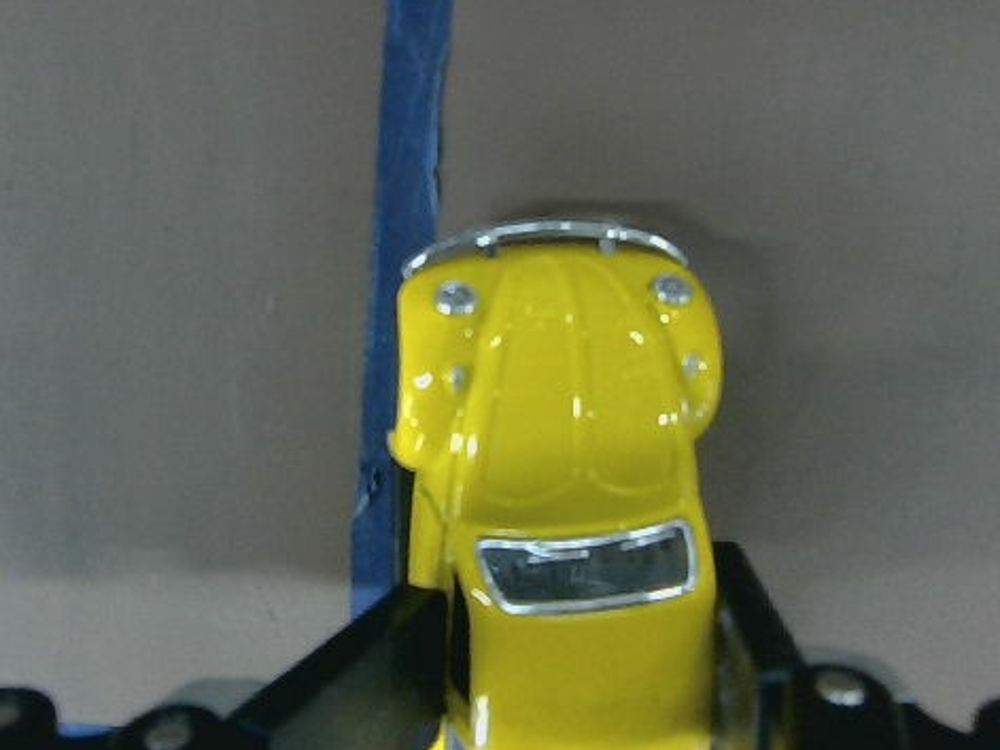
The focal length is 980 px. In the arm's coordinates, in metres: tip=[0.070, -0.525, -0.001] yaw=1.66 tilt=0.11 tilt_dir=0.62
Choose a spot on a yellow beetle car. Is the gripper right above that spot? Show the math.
Yellow beetle car: pixel (561, 364)
Spot straight below the gripper: (549, 578)
Offset right in the image ≈ -0.003 m
Offset up in the image ≈ 0.047 m
Image right, in the arm's axes = (cos(yaw), sin(yaw)) = (cos(1.66), sin(1.66)) = (-0.089, 0.996)
Image up, in the arm's axes = (-sin(yaw), cos(yaw)) = (-0.996, -0.089)
Move = offset right · image right + offset up · image up = -0.003 · (-0.089, 0.996) + 0.047 · (-0.996, -0.089) = (-0.047, -0.007) m
Goal = tip + move = (0.070, -0.525) + (-0.047, -0.007) = (0.023, -0.532) m
Distance to move = √((-0.047)² + (-0.007)²) = 0.048 m
Lined up (within 0.02 m)? 0.048 ≥ 0.02, so no
